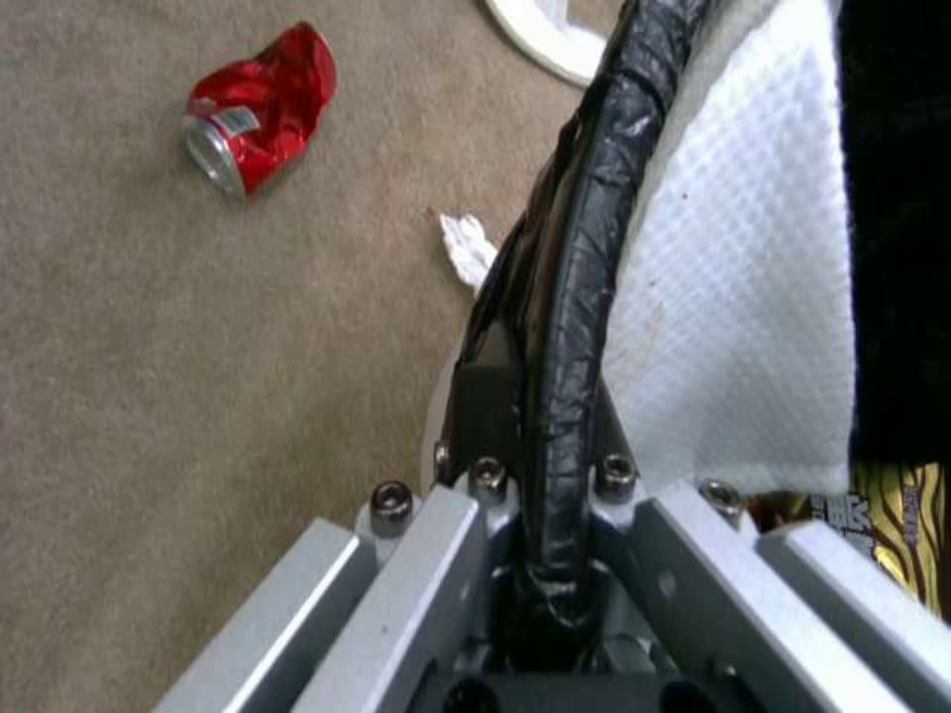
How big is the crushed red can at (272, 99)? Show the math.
Real size ~ 12.9 cm
Opposite edges: (195, 162), (330, 52)
Size in the image = sqrt((330 - 195)**2 + (162 - 52)**2) = 174 px
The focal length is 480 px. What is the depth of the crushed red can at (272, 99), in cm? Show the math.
Depth = focal length * real size / size in the image = 480 * 12.9 / 174 = 35.6 cm
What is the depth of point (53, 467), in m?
0.282
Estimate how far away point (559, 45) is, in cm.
67.2
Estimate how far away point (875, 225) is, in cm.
17.3
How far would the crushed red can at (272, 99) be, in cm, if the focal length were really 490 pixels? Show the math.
Depth = focal length * real size / size in the image = 490 * 12.9 / 174 = 36.3 cm
